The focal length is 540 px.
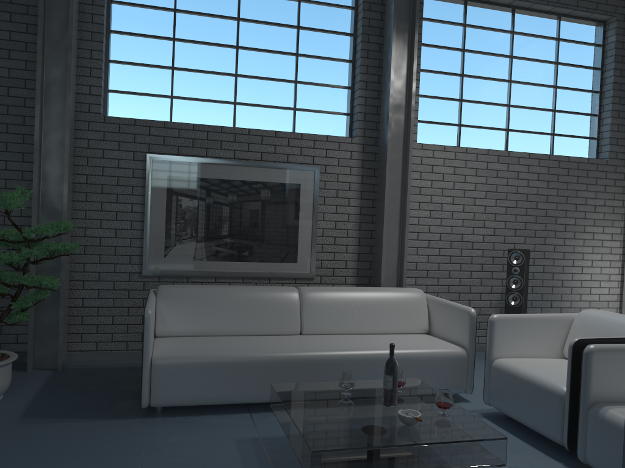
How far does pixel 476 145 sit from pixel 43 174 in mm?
3992

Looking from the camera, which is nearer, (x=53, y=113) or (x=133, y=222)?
(x=53, y=113)

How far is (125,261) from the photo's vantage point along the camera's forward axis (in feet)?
14.7

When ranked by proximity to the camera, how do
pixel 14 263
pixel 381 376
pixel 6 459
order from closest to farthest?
1. pixel 6 459
2. pixel 14 263
3. pixel 381 376

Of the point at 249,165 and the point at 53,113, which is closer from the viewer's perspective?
the point at 53,113

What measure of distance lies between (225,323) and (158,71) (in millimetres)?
2313

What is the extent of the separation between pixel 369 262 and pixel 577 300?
7.72 ft

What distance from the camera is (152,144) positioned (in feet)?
14.8

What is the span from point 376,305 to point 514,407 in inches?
51.1

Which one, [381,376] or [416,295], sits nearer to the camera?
[381,376]

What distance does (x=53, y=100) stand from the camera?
4.10 meters

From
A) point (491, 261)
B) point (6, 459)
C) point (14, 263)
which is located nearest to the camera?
point (6, 459)

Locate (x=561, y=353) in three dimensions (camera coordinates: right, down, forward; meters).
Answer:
(1.70, 0.82, 3.69)

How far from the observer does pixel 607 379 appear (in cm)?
272

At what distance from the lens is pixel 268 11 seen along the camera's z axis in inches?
193

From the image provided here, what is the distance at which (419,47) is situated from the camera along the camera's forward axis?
509cm

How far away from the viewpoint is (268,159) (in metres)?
4.76

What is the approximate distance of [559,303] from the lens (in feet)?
18.3

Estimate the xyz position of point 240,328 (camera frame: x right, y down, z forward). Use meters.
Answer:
(-0.52, 0.68, 3.91)

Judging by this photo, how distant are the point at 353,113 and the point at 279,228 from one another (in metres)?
1.31

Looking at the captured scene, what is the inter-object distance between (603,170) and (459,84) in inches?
70.9

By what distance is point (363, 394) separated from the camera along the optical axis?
2915mm

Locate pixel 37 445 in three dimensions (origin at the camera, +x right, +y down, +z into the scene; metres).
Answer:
(-1.42, 1.09, 2.80)
